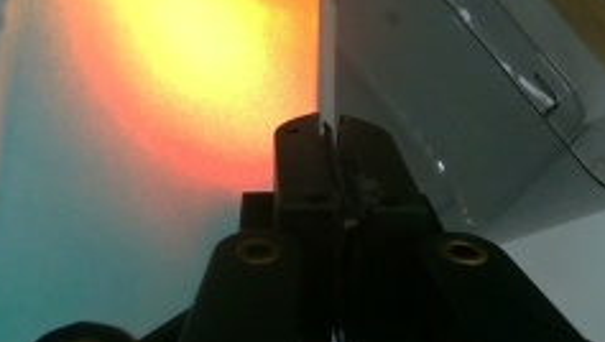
depth from camera for the point at <208, 85>
Tell me briefly.
=> 0.10 meters or so.
What is the depth value of the point at <220, 113>? Answer in a sentence.
=> It's about 0.10 meters away.
What's the distance to the point at <470, 243> from the camera position? Tell me briefly.
=> Estimated at 0.07 meters.
I wonder if the point at <412, 256> is further away from the camera than the point at <481, 108>. Reply YES or NO.
=> NO
Find the distance between the point at <93, 131> and the camera. Answer in a sentence.
=> The depth is 0.09 meters.
Let me know the depth of the point at <340, 172>. Answer in a sentence.
=> I'd say 0.09 meters.
